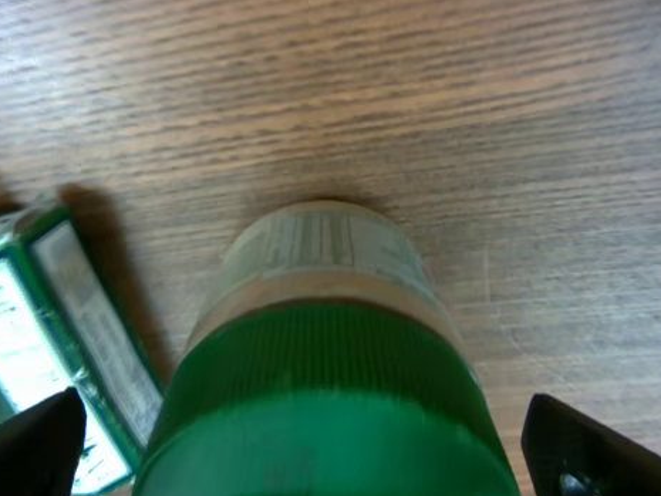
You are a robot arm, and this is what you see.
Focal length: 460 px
<question>Using depth, how far is the surface at (64, 181) from the surface at (3, 246)?
A) 0.031 m
B) 0.124 m
C) 0.062 m</question>
<answer>A</answer>
<question>Determine whether the surface at (3, 246) or the surface at (357, 401) is closer to the camera.
A) the surface at (357, 401)
B) the surface at (3, 246)</question>
<answer>A</answer>
<question>Is the surface at (499, 374) located more distant from the camera compared to the surface at (285, 428)?
A) No
B) Yes</question>
<answer>B</answer>
<question>Q: distance between the surface at (104, 85) and the surface at (499, 374)?
A) 0.159 m
B) 0.236 m</question>
<answer>A</answer>
<question>Looking at this photo, what's the depth of the surface at (127, 238)?
A) 0.443 m
B) 0.253 m
C) 0.145 m</question>
<answer>C</answer>
<question>Estimate the camera's range to the surface at (64, 181).
A) 0.136 m
B) 0.559 m
C) 0.276 m</question>
<answer>A</answer>
<question>In this image, is the surface at (104, 85) over 0.3 m away from the camera?
A) Yes
B) No</question>
<answer>B</answer>
